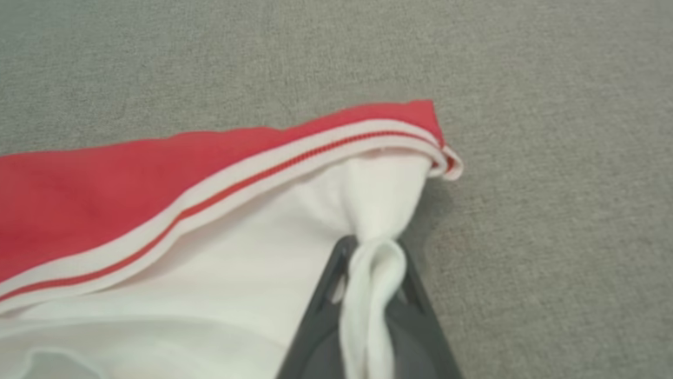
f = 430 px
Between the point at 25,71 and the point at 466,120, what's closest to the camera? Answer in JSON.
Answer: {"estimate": "point at 466,120"}
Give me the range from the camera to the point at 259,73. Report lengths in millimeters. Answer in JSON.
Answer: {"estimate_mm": 205}
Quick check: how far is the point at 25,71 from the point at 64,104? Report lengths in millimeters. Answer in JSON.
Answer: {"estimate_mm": 43}
